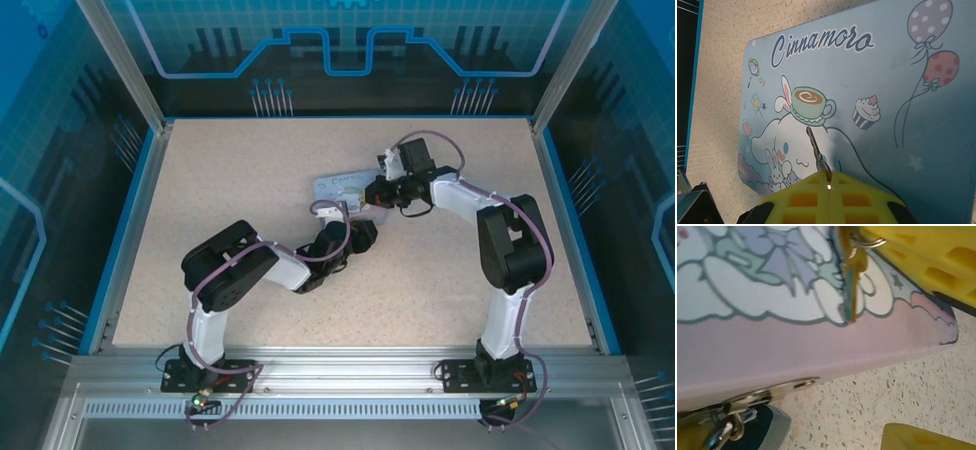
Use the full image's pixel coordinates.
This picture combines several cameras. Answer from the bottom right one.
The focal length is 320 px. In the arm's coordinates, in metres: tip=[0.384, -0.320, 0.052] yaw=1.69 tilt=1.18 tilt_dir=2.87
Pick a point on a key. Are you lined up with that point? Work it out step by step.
Key: at (850, 284)
Where the gripper would land if it went straight down: (765, 446)
Offset right in the picture ~ -0.016 m (as if seen from straight overhead; perspective puts the point's pixel right of the landing spot)
Offset up in the picture ~ 0.027 m
Picture right, in the arm's axes = (cos(yaw), sin(yaw)) = (cos(1.69), sin(1.69)) = (-0.119, 0.993)
Picture up, in the arm's axes = (-sin(yaw), cos(yaw)) = (-0.993, -0.119)
Move = offset right * picture right + offset up * picture up = -0.016 * (-0.119, 0.993) + 0.027 * (-0.993, -0.119) = (-0.025, -0.019) m
Goal = tip + move = (0.384, -0.320) + (-0.025, -0.019) = (0.359, -0.339) m
Distance to move = sqrt((-0.025)**2 + (-0.019)**2) = 0.031 m
Lined up (within 0.02 m)? 0.031 >= 0.02, so no
